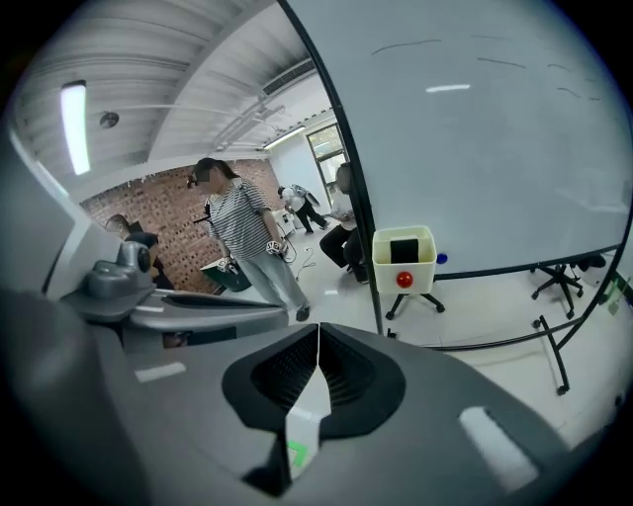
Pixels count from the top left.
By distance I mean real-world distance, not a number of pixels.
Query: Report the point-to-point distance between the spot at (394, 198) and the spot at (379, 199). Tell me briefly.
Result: ~34 mm
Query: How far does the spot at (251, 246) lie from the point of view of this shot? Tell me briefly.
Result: 960 mm.
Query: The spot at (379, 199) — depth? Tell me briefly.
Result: Close to 317 mm.
